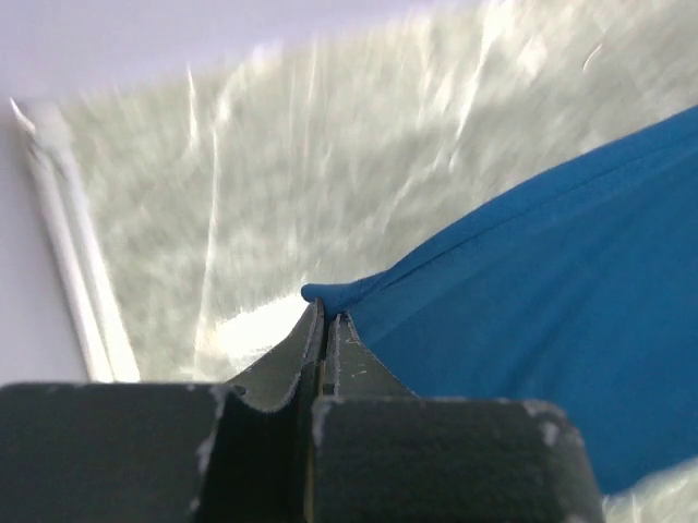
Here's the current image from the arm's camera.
**Estimate the camera's range to the spot at (279, 150). I need it in cm.**
~39.3 cm.

**Give the depth of the spot at (585, 313) relative to the camera. I need it in cm.**
~25.1 cm.

**What's the distance to the spot at (421, 159) from the camera position? I need it in cm.**
~40.3 cm.

**Can you tell if the spot at (495, 440) is closer to the camera than the spot at (46, 266)? Write 1 for yes and 0 for no.**
1

**How much distance separates the camera from the spot at (124, 194)? I need it in cm.**
~37.4 cm.

**How much distance separates the camera from the spot at (178, 217)? I need it in cm.**
~37.6 cm.

